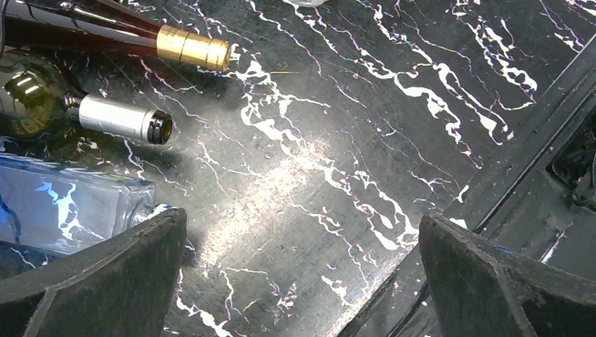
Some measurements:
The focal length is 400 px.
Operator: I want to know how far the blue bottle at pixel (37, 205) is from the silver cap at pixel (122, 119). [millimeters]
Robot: 89 millimeters
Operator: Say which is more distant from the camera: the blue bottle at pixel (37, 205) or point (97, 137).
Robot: point (97, 137)
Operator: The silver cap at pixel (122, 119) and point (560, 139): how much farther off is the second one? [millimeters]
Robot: 104 millimeters
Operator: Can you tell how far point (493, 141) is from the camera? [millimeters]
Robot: 417 millimeters
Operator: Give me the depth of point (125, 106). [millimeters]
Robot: 329 millimeters
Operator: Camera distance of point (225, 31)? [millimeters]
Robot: 430 millimeters
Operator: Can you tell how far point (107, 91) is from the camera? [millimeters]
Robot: 396 millimeters
